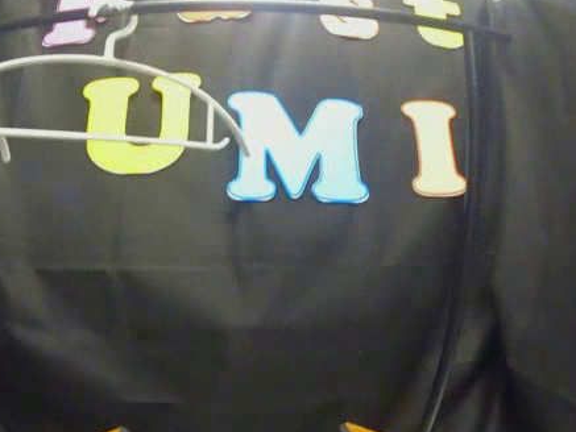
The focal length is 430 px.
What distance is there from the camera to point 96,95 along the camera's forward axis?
3.259 ft

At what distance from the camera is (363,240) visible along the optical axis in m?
0.96

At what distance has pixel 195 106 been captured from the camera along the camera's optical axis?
39.51 inches

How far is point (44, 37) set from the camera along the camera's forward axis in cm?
101.2

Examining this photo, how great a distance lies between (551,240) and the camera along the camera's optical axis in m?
0.82

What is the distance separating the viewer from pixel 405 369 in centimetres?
102.5

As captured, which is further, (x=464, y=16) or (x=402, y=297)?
(x=464, y=16)

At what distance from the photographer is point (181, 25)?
41.12 inches

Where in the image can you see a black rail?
(179, 5)

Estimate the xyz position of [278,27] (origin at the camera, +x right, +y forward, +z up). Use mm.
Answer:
(-10, 1054, 587)

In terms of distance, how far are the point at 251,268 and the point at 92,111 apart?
0.61 meters

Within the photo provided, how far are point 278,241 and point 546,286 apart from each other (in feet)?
2.04

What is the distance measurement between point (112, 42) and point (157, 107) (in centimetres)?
63.5

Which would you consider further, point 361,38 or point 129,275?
point 361,38

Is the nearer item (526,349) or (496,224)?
(526,349)

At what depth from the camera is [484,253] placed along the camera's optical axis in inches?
40.17

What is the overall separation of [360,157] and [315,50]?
0.35 m

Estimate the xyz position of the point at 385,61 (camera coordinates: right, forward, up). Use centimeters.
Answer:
(27.2, 105.5, 47.3)
